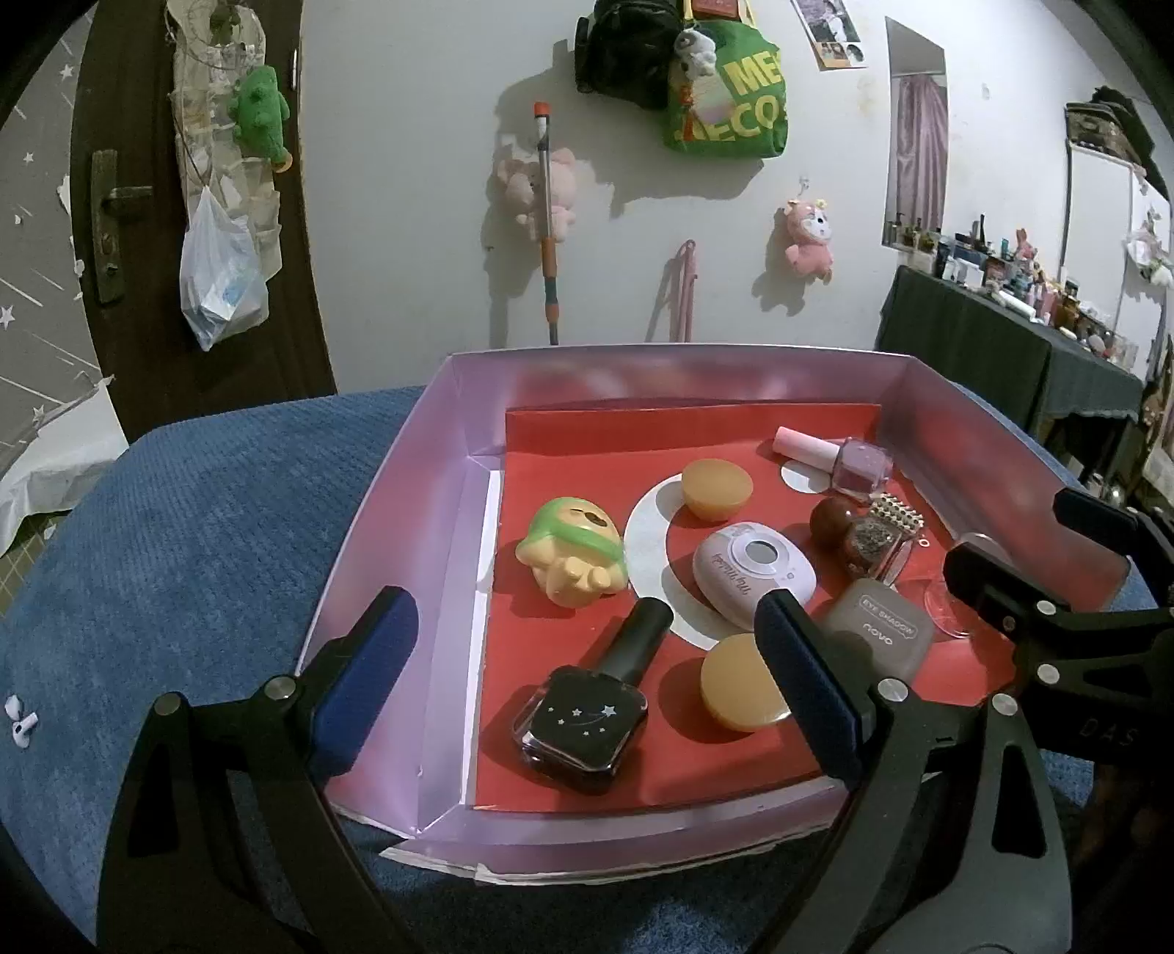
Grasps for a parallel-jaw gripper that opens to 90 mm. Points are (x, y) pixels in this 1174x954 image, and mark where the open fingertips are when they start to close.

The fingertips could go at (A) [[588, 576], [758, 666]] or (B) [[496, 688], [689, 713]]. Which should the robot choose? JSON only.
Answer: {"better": "B", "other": "off_balance"}

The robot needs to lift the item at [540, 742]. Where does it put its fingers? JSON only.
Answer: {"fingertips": [[506, 666], [701, 723]]}

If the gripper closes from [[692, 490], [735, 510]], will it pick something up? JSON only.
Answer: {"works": false, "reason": "too_narrow"}

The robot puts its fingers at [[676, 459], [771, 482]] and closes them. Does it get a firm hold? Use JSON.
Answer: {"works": false, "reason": "slips"}

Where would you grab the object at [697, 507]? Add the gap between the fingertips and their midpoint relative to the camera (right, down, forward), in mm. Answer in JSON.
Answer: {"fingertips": [[660, 487], [768, 509]], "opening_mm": 59, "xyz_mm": [69, 16, 231]}

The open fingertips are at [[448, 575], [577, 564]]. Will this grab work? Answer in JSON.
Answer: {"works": false, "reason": "finger_hits_object"}

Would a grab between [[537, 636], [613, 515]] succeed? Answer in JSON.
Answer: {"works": true}

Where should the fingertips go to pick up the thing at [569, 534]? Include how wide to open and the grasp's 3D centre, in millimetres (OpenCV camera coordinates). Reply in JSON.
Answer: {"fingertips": [[495, 569], [647, 564]], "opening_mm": 65, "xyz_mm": [-5, 42, 189]}

